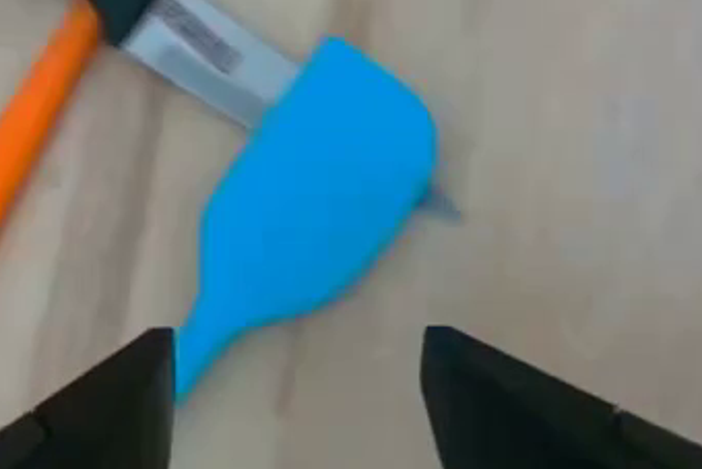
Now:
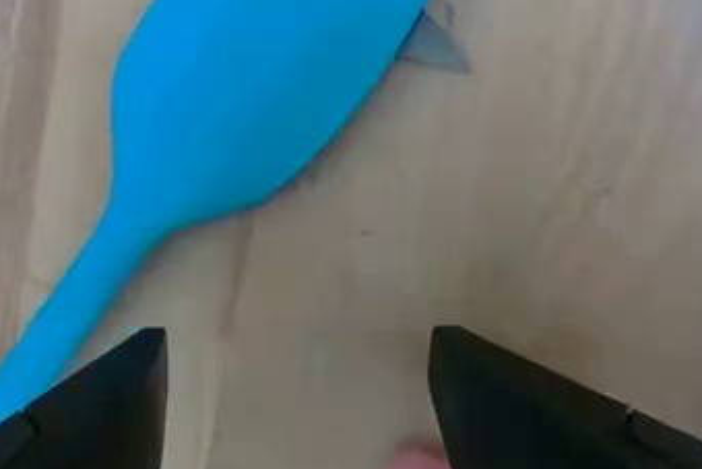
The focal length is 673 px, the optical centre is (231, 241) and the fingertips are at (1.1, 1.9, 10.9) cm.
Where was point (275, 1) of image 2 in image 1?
[326, 171]
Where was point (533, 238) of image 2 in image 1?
[513, 339]
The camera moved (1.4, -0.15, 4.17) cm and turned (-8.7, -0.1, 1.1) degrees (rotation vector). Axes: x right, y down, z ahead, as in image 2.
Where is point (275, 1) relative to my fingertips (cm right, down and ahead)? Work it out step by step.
In image 1: (326, 171)
Lens distortion: small
Without the rotation = (326, 171) rotated by (8.7, 0.1, -1.1) degrees = (327, 63)
Shift in y = 63 - 1 = 62 px
Pixels from centre = 63 - 241 = -178 px
Depth = (focal length * move down - pixels from centre * move ahead) / shift = (673 * (-0.15) - (-178) * 4.17) / 62 = (-100.95 - (-742.26)) / 62 = 641.31 / 62 = 10.3 cm
Right of the camera = (x - centre x) * depth / focal length = (275 - 231) * 10.3 / 673 = 0.7 cm
Down from the camera = (y - centre y) * depth / focal length = (1 - 241) * 10.3 / 673 = -3.7 cm
Offset = (right, down, depth) - fingertips = (0.7, -3.7, 10.3) - (1.1, 1.9, 10.9) = (-0.4, -5.6, -0.6) cm
If I closed now, would that point be between the fingertips? no
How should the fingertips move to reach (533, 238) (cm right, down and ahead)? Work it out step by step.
In image 1: (513, 339)
Lens distortion: small
Without the rotation = (513, 339) rotated by (8.7, 0.1, -1.1) degrees = (512, 231)
Shift in x = 512 - 533 = -21 px
Pixels from centre = 512 - 231 = 281 px
Depth = (focal length * move right - pixels from centre * move ahead) / shift = (673 * 1.4 - 281 * 4.17) / (-21) = (942.2 - 1171.77) / (-21) = -229.57 / (-21) = 10.9 cm
Right of the camera = (x - centre x) * depth / focal length = (533 - 231) * 10.9 / 673 = 4.9 cm
Down from the camera = (y - centre y) * depth / focal length = (238 - 241) * 10.9 / 673 = 0.0 cm
Offset = (right, down, depth) - fingertips = (4.9, 0.0, 10.9) - (1.1, 1.9, 10.9) = (3.8, -1.9, 0.0) cm
If I closed now, would that point be between the fingertips? maybe
